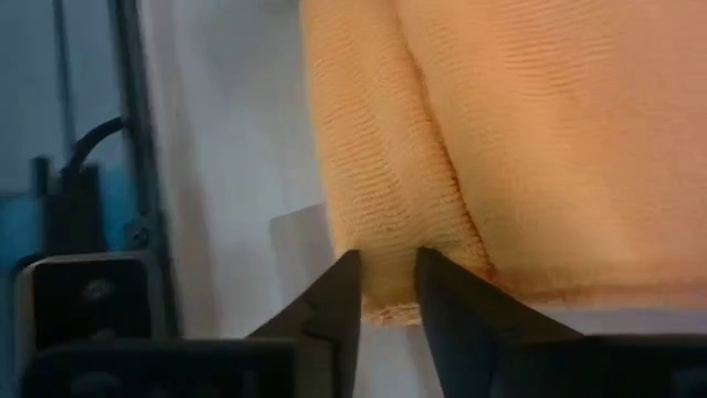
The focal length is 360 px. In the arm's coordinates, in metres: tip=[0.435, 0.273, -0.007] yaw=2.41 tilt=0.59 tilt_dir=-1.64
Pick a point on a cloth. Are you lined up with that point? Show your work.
Cloth: at (509, 112)
Going straight down, the gripper lands at: (387, 261)
Gap right in the picture ≈ 0.035 m
Gap up in the picture ≈ 0.040 m
Picture right, in the arm's axes = (cos(yaw), sin(yaw)) = (cos(2.41), sin(2.41)) = (-0.744, 0.668)
Picture up, in the arm's axes = (-sin(yaw), cos(yaw)) = (-0.668, -0.744)
Move = gap right × picture right + gap up × picture up = 0.035 × (-0.744, 0.668) + 0.040 × (-0.668, -0.744) = (-0.053, -0.006) m
Target = tip + move = (0.435, 0.273) + (-0.053, -0.006) = (0.382, 0.267) m
Distance to move = √((-0.053)² + (-0.006)²) = 0.053 m
Lined up (within 0.02 m)? 0.053 ≥ 0.02, so no
